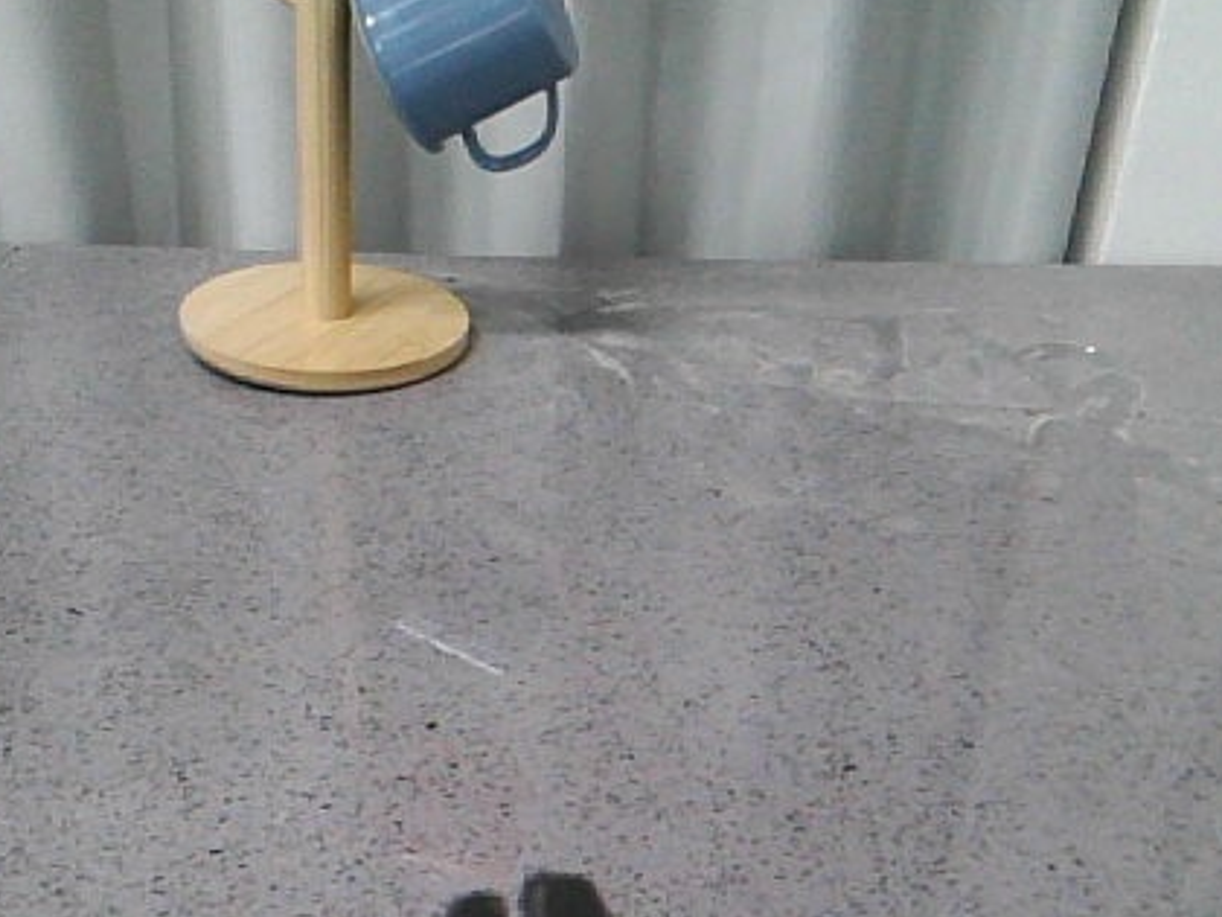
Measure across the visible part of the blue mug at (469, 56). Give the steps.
Physical size ~ 7.4 cm
Edges: (387, 92), (566, 14)
Size in the image = sqrt((566 - 387)**2 + (92 - 14)**2) = 195 px
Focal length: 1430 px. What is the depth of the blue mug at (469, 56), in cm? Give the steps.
Distance = focal length * physical size / size in the image = 1430 * 7.4 / 195 = 54.3 cm
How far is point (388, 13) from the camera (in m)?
0.531
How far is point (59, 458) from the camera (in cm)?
52.8
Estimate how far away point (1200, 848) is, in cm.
36.1
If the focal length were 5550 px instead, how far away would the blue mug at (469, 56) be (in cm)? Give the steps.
Distance = focal length * physical size / size in the image = 5550 * 7.4 / 195 = 210.6 cm
